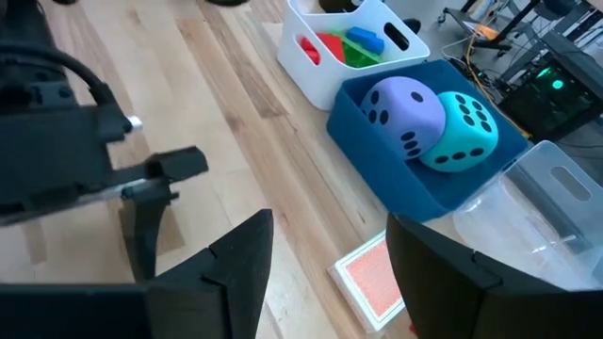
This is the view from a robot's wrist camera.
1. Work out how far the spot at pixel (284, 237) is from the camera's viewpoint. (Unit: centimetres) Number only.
29.7
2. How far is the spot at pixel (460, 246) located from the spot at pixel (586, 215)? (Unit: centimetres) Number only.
50.7
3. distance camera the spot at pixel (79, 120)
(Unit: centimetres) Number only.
13.2
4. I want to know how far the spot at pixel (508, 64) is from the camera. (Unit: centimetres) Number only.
313.3
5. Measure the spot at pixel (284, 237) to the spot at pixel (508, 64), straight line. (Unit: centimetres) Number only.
373.8
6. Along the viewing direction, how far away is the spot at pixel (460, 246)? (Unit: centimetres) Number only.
7.8
